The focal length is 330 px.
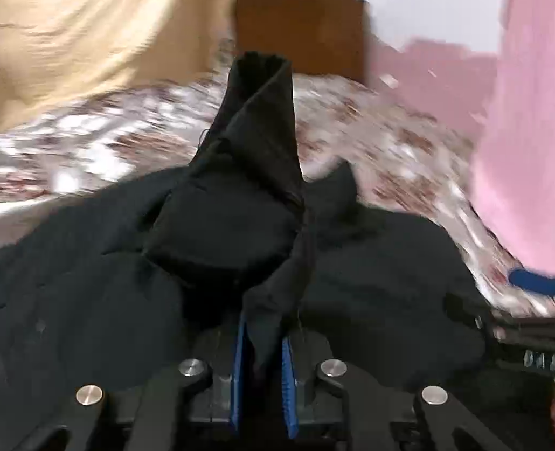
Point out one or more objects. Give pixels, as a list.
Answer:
- sleeve (251, 173)

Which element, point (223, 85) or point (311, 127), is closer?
point (311, 127)

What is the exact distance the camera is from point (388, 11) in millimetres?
1364

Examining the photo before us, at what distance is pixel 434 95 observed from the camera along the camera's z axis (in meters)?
1.18

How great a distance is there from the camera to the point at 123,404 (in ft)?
0.21

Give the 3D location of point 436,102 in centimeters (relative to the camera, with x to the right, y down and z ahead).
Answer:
(65.4, -49.7, 117.7)

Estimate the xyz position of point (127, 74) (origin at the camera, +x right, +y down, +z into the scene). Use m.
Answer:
(-0.457, -0.466, 0.874)

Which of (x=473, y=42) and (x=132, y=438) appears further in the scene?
(x=473, y=42)

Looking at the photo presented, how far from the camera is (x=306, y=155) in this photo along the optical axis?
0.70 meters

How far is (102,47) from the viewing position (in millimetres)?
848

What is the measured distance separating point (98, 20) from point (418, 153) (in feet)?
3.54

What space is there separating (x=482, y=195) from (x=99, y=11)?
49.03 inches

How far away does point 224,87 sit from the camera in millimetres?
1143

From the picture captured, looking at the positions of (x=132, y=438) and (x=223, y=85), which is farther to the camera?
(x=223, y=85)

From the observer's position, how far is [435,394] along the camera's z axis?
6.4 cm

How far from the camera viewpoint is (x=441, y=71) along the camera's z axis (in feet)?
3.69

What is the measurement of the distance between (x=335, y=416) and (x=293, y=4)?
166.3 cm

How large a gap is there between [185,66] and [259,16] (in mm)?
449
